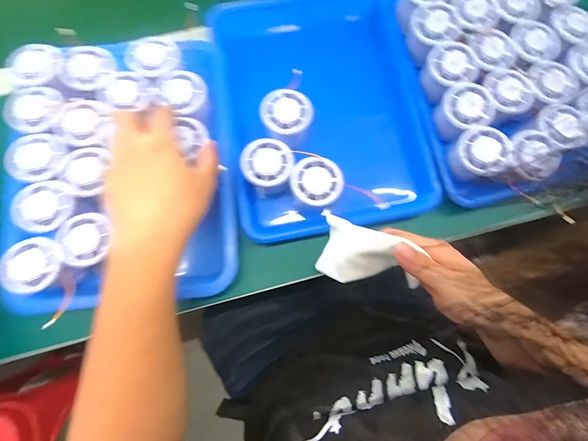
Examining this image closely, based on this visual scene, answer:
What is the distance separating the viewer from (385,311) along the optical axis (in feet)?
1.419

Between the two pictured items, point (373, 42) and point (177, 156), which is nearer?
point (177, 156)

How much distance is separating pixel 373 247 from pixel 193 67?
12.29 inches

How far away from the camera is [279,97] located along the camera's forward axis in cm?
35.1

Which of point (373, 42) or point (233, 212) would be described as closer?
point (233, 212)

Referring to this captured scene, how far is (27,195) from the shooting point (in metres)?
0.326

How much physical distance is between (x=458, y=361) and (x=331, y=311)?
171mm

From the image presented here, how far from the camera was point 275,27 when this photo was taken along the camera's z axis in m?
0.421

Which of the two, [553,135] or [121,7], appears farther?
[121,7]

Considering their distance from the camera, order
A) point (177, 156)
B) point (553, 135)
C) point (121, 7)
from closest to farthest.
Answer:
point (177, 156), point (553, 135), point (121, 7)

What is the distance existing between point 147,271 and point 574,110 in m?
0.504

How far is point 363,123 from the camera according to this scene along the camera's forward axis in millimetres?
442

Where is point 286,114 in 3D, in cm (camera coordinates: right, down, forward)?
(-0.9, -12.5, 34.9)

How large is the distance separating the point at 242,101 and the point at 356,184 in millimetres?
217

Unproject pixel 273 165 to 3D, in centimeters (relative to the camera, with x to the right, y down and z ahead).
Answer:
(-2.3, -6.3, 34.0)

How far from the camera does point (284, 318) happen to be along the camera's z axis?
1.511 ft

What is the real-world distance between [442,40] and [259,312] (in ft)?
1.487

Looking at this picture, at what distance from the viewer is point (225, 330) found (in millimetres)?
481

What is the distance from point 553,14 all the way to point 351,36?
25.0 centimetres

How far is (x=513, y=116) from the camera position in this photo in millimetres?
358

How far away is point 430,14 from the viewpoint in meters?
0.365

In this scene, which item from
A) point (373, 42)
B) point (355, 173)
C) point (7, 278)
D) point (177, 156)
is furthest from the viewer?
point (355, 173)

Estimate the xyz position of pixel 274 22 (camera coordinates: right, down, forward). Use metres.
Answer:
(-0.028, -0.279, 0.417)
